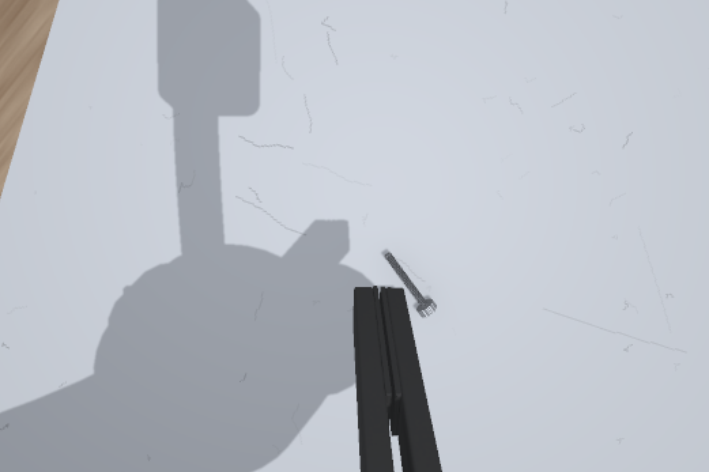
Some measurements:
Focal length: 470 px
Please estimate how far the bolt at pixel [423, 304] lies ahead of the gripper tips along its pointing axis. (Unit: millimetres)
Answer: 42 mm
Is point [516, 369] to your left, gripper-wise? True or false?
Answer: False
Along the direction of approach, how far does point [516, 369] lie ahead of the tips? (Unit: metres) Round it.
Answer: 0.04 m
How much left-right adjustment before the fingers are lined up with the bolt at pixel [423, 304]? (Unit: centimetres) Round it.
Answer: Right by 2 cm
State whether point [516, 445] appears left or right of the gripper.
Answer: Right
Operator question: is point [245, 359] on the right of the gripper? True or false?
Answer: False
